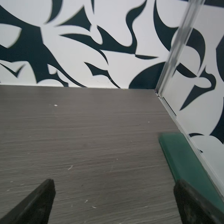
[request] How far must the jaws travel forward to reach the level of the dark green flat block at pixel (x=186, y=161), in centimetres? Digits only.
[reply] 15.4
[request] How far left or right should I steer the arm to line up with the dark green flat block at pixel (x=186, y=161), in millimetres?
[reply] 172 right
